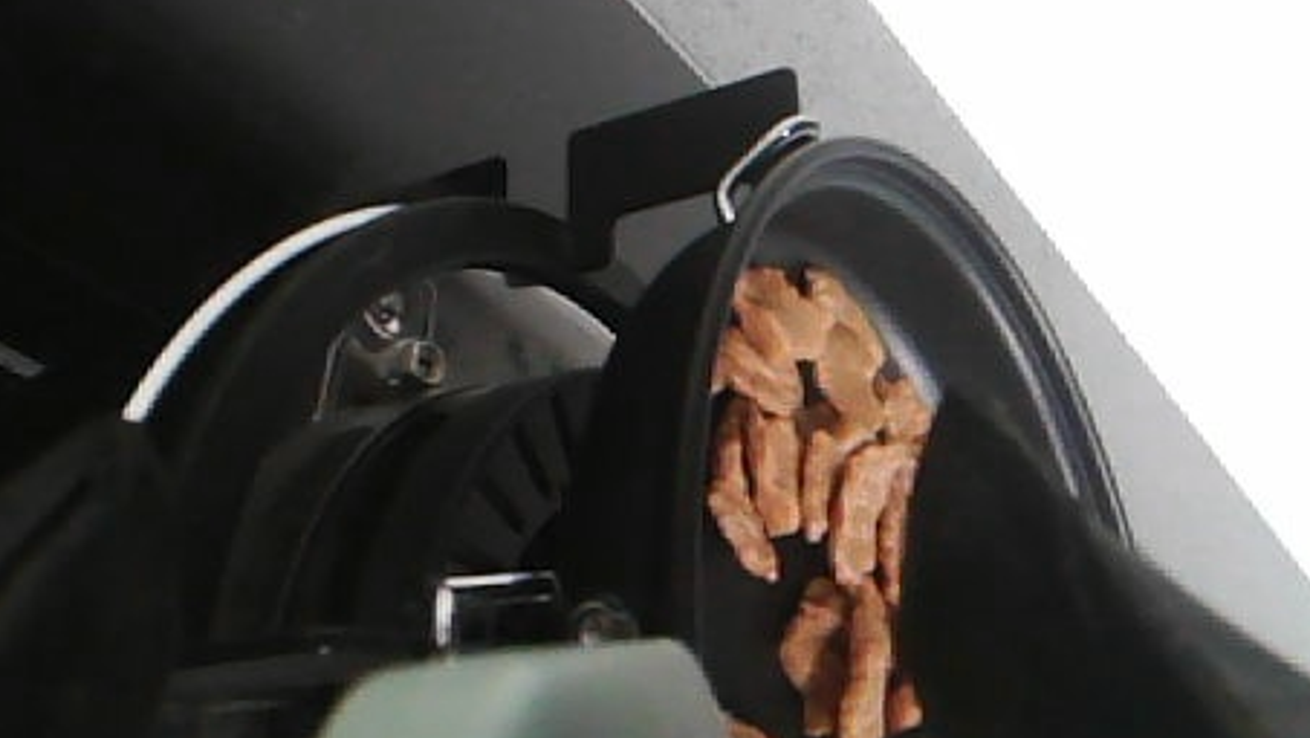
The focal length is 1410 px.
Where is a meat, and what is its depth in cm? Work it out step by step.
Location: (814, 652)
Opposite edges: (812, 583), (812, 736)
Apparent size = 736 − 583 = 153 px
True size ≈ 2.2 cm
Distance from the camera = focal length × true size ÷ apparent size = 1410 × 2.2 ÷ 153 = 20.3 cm
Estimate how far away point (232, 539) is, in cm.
18.7
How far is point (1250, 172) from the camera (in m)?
0.521
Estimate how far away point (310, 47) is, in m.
0.255
